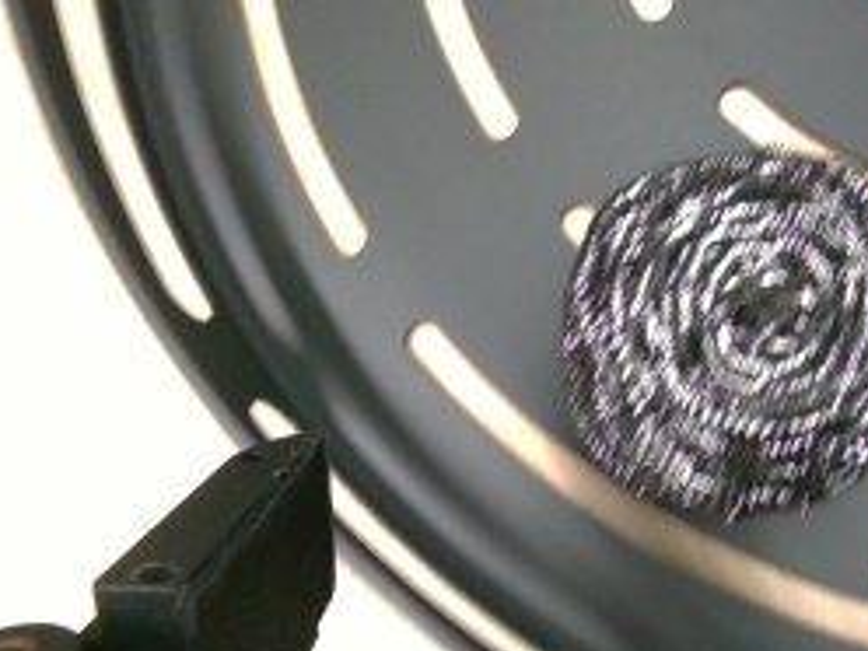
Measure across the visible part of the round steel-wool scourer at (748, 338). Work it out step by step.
Physical size ≈ 5.6 cm
Endpoints: (722, 157), (773, 510)
Size in the image = √((773 − 722)² + (510 − 157)²) = 357 px
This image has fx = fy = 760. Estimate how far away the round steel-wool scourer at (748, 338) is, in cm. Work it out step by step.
Depth = focal length × physical size / size in the image = 760 × 5.6 / 357 = 11.9 cm
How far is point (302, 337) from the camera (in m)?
0.162
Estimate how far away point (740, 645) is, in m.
0.149
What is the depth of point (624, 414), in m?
0.121
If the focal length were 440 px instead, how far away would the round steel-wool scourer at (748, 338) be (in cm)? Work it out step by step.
Depth = focal length × physical size / size in the image = 440 × 5.6 / 357 = 6.9 cm
